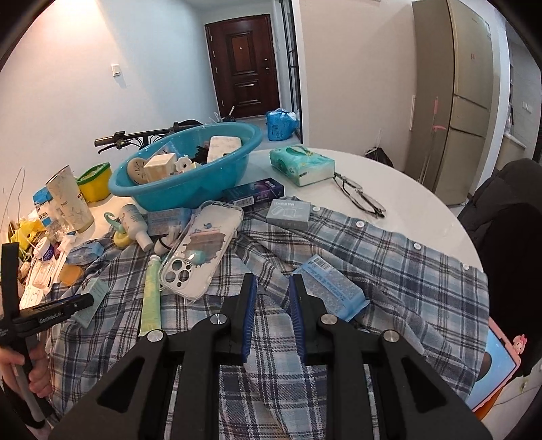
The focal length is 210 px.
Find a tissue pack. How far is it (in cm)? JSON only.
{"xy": [301, 163], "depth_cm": 37.3}
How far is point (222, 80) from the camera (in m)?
3.13
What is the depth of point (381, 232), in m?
0.28
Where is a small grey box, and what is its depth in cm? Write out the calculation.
Position in the image: (287, 213)
Opposite edges: (268, 210), (309, 217)
Size in the image = √((309 - 268)² + (217 - 210)²) = 42 px
Physical size ≈ 6.3 cm
Depth = focal length · physical size / size in the image = 210 · 6.3 / 42 = 31.5 cm
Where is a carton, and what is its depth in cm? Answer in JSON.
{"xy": [98, 291], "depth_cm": 23.6}
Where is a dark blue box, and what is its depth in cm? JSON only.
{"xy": [254, 193], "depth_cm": 33.5}
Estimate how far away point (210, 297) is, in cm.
23.0
